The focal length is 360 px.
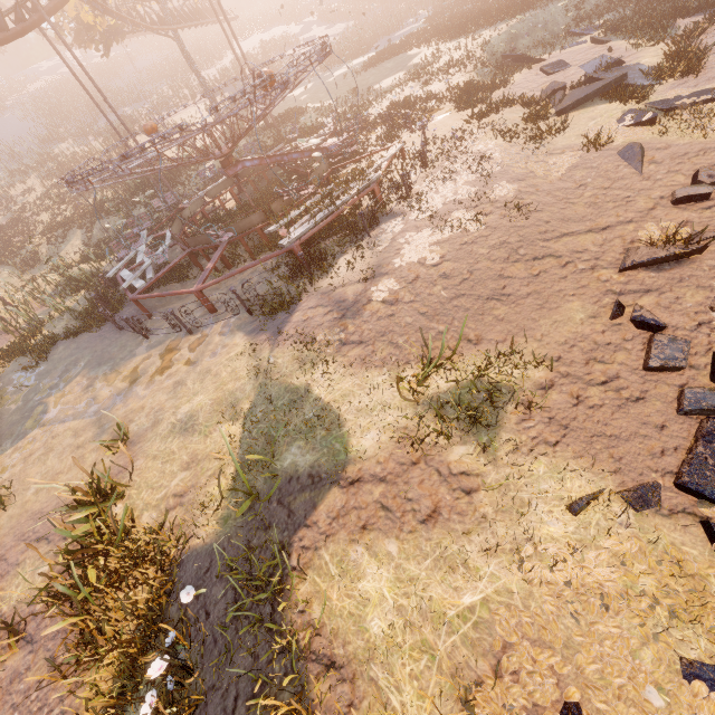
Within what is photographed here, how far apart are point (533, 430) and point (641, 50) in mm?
15989

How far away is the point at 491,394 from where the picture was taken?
5527 millimetres

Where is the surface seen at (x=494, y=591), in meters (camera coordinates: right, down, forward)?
(1.46, 2.49, 3.80)

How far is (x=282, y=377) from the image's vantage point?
7.40 m

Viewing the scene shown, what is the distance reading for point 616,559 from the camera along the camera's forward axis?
3.63 m

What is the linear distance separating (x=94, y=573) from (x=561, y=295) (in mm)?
8997

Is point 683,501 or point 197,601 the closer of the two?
point 683,501

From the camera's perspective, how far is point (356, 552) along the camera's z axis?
176 inches

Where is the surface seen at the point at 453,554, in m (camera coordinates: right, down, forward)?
(1.13, 2.33, 4.23)

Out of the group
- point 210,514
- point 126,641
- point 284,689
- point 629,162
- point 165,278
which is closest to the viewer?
point 284,689

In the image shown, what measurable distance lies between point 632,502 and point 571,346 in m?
2.50

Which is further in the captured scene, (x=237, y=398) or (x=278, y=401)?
(x=237, y=398)

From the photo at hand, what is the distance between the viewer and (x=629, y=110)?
389 inches

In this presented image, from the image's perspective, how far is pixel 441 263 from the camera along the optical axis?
26.0 ft

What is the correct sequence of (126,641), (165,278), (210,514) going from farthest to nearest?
(165,278) > (210,514) > (126,641)

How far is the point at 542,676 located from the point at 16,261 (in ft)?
109

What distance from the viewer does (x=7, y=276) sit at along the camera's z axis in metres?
23.4

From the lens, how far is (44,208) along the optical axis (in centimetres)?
2852

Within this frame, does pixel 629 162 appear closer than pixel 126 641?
No

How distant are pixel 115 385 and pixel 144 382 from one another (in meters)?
1.13

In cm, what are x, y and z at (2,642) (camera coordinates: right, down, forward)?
(-519, 417, 523)

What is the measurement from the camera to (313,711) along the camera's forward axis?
3.70 metres

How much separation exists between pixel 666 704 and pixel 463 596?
1695mm
